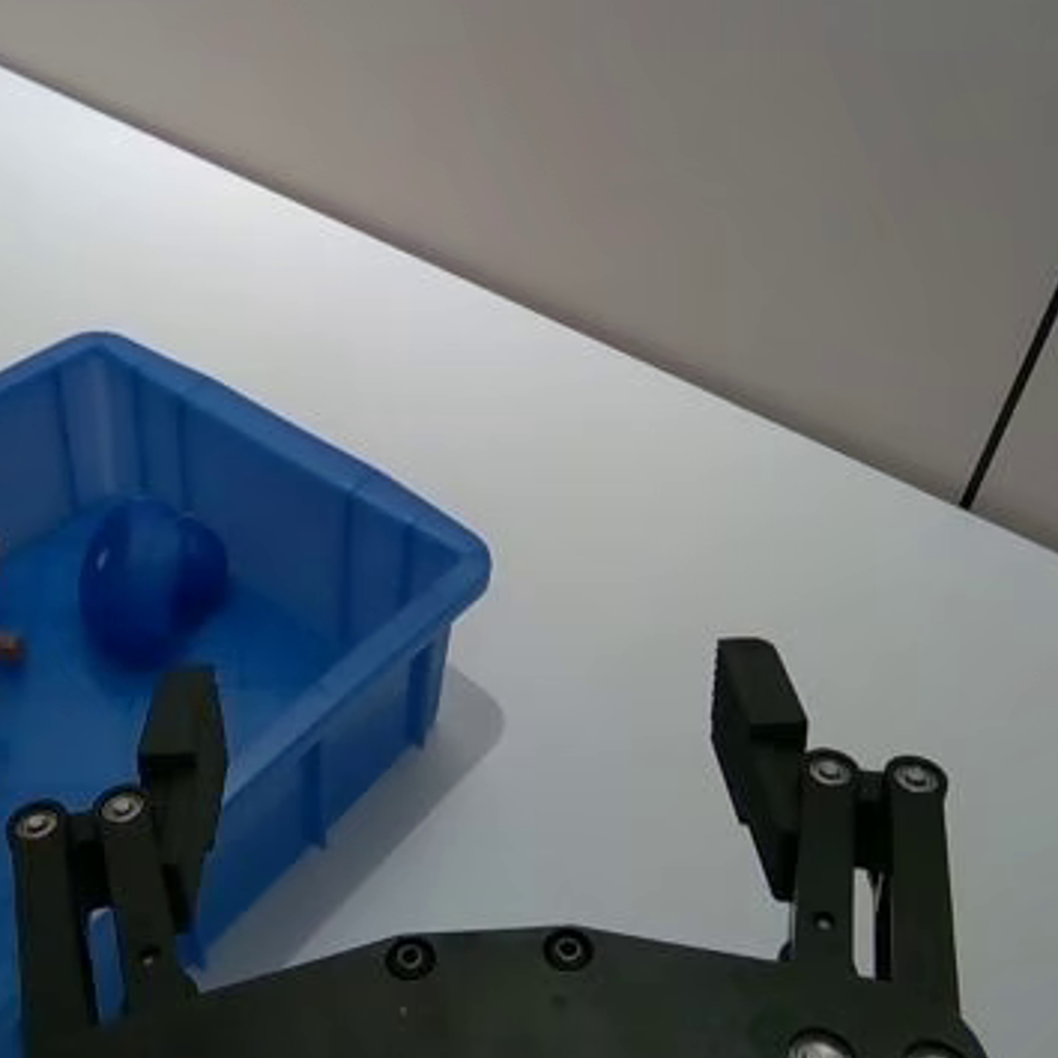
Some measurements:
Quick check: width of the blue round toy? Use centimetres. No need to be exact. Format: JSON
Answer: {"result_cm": 4}
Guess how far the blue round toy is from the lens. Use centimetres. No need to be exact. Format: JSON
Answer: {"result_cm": 38}
